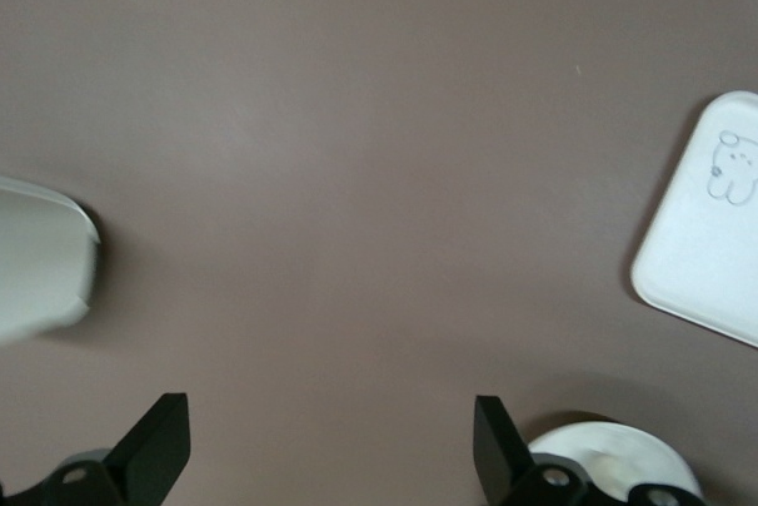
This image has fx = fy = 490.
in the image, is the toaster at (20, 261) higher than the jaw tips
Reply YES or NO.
YES.
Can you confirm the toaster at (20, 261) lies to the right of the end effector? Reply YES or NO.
NO.
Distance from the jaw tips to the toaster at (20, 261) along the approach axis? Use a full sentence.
The fingertips would draw level with the toaster at (20, 261) after a forward move of 10 inches.
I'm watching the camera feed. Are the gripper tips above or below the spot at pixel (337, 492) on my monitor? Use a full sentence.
The gripper tips appear above the spot at pixel (337, 492) in the shot.
